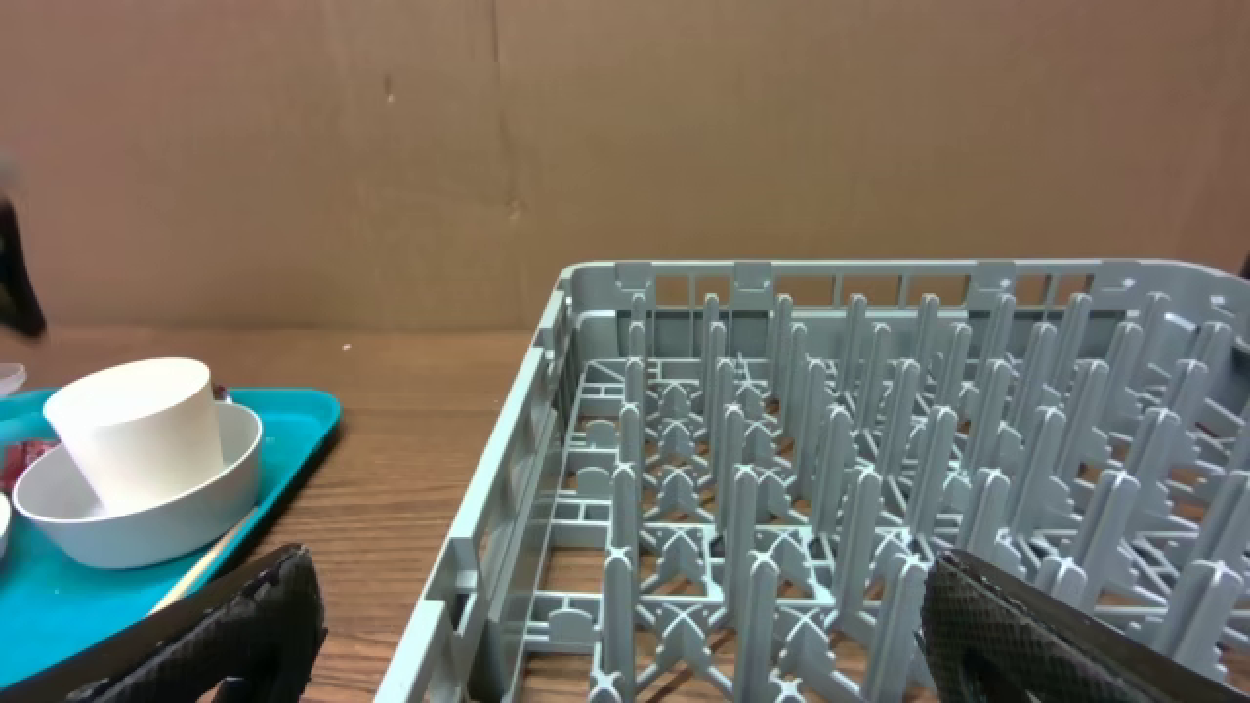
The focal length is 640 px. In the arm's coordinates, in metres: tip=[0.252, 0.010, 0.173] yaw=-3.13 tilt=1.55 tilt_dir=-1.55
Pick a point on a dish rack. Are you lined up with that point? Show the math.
Dish rack: pixel (973, 420)
Going straight down, the gripper lands: below the image
Offset right in the image ~ 0.216 m
Offset up in the image ~ 0.269 m
Image right, in the arm's axes = (cos(yaw), sin(yaw)) = (cos(-3.13), sin(-3.13)) = (-1.000, -0.012)
Image up, in the arm's axes = (-sin(yaw), cos(yaw)) = (0.012, -1.000)
Move = offset right * image right + offset up * image up = 0.216 * (-1.000, -0.012) + 0.269 * (0.012, -1.000) = (-0.213, -0.272) m
Target = tip + move = (0.252, 0.010) + (-0.213, -0.272) = (0.039, -0.262) m
Length of the move = sqrt((-0.213)**2 + (-0.272)**2) = 0.345 m
Lined up (within 0.02 m)? 0.345 >= 0.02, so no
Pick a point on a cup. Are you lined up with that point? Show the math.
Cup: pixel (131, 416)
Going straight down, the gripper lands: below the image
Offset right in the image ~ -0.260 m
Offset up in the image ~ 0.206 m
Image right, in the arm's axes = (cos(yaw), sin(yaw)) = (cos(-3.13), sin(-3.13)) = (-1.000, -0.012)
Image up, in the arm's axes = (-sin(yaw), cos(yaw)) = (0.012, -1.000)
Move = offset right * image right + offset up * image up = -0.260 * (-1.000, -0.012) + 0.206 * (0.012, -1.000) = (0.262, -0.203) m
Target = tip + move = (0.252, 0.010) + (0.262, -0.203) = (0.514, -0.193) m
Length of the move = sqrt(0.262**2 + (-0.203)**2) = 0.331 m
Lined up (within 0.02 m)? 0.331 >= 0.02, so no
